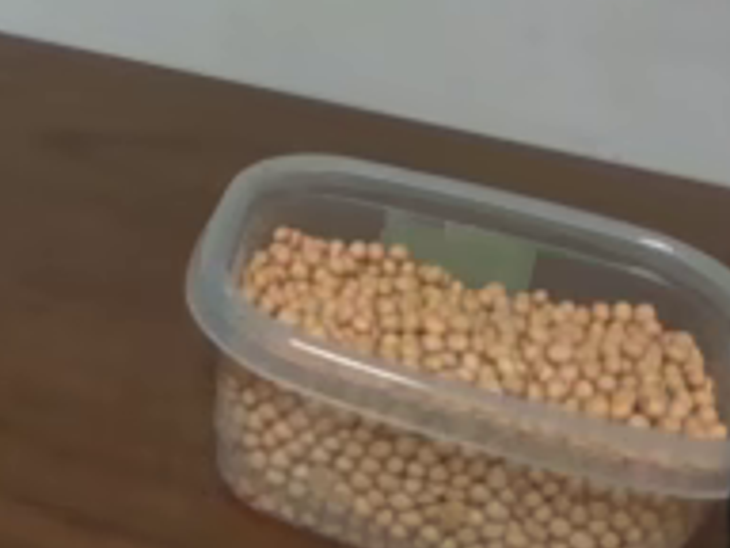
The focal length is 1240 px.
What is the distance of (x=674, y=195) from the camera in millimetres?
621

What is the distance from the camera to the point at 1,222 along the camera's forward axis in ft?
1.517

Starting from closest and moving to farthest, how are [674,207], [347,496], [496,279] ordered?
[347,496], [496,279], [674,207]

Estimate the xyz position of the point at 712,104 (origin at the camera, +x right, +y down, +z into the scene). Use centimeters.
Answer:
(15.7, -8.0, 62.3)

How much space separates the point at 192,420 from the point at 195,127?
21.5 cm

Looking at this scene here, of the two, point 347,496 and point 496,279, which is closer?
point 347,496

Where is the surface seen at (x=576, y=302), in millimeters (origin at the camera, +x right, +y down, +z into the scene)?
(62, 8, 409)

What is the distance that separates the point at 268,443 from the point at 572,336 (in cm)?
9.9

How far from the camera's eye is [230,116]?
58.9 centimetres

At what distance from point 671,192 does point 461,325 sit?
27.5 centimetres

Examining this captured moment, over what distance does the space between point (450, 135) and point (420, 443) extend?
321 millimetres

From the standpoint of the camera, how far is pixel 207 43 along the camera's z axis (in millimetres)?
618

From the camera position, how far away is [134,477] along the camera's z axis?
0.363 metres

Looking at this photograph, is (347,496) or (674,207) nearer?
(347,496)

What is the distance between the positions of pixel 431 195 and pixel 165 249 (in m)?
0.119

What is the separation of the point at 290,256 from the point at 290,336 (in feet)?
0.228

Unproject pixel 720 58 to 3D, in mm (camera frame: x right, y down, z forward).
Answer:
(157, -99, 612)

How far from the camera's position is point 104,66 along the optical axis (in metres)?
0.605

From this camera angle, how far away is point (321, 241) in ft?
1.300

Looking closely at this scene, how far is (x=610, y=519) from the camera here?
0.336m

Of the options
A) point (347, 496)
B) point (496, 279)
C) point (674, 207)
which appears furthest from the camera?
point (674, 207)

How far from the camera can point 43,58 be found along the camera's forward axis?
599mm
